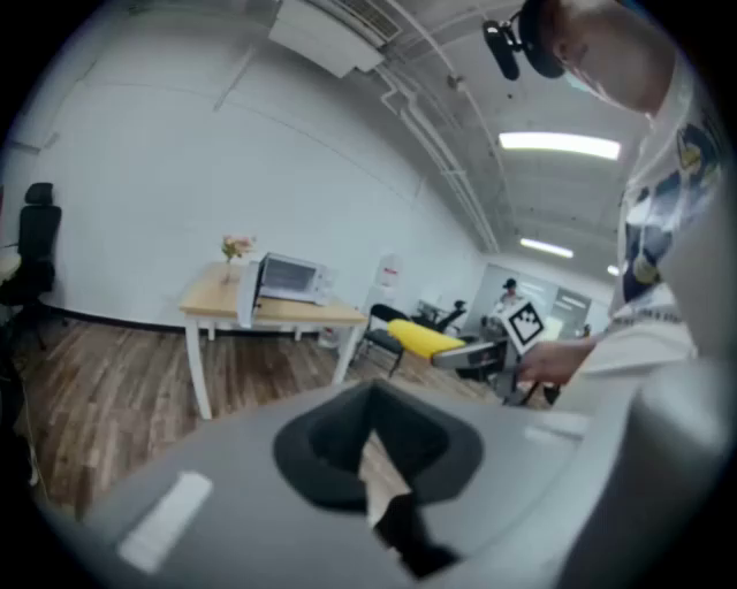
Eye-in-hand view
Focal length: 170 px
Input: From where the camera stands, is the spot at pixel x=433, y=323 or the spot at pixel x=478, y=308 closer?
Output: The spot at pixel x=433, y=323.
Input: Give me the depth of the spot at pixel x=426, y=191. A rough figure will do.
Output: 2.7 m.
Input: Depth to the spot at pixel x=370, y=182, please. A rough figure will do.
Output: 2.0 m.
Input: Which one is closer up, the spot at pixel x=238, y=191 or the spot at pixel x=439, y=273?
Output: The spot at pixel x=238, y=191.
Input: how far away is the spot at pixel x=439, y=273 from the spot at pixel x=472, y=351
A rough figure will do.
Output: 3.7 m.
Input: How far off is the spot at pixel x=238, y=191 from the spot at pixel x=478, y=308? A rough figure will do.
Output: 6.2 m.
